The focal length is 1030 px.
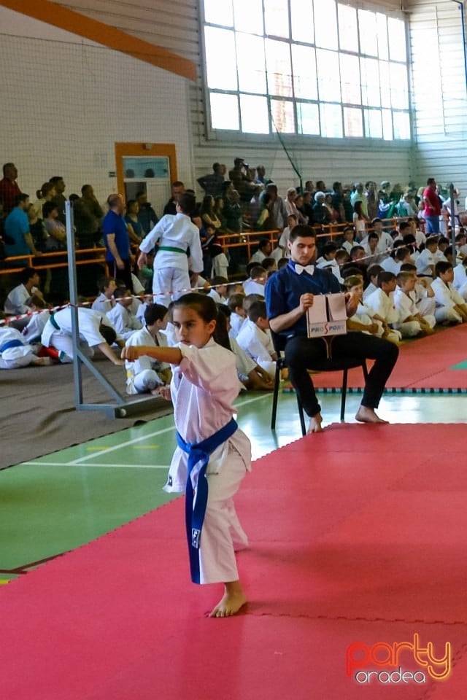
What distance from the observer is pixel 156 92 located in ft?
55.9

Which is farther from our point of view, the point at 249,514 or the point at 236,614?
the point at 249,514

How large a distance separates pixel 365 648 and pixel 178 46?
15.8m

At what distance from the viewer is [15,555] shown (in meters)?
4.79

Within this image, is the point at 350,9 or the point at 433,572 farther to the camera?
the point at 350,9

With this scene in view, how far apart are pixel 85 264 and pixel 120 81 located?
12.6ft

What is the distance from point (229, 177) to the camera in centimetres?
1734

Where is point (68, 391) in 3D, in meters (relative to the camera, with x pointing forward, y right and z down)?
(9.53, -1.52, 0.39)

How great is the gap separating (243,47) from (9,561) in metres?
16.4

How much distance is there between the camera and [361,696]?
2.92 meters

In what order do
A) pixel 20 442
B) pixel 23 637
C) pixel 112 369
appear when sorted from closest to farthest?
pixel 23 637 → pixel 20 442 → pixel 112 369

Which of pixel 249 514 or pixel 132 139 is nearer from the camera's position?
pixel 249 514

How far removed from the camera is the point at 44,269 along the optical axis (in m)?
12.7

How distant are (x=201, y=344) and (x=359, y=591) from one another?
42.8 inches

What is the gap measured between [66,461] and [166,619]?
3283 mm

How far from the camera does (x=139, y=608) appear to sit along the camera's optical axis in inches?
149

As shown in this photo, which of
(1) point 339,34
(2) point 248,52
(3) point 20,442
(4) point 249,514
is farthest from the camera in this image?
(1) point 339,34

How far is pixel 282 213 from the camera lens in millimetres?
17297

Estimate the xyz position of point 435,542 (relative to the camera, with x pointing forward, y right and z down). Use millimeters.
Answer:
(4340, 850, 810)

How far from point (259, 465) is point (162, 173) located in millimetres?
11764

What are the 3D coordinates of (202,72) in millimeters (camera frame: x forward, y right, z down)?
(18312, -549, -4919)

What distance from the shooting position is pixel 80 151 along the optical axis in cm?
1514

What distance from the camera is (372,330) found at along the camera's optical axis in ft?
36.9
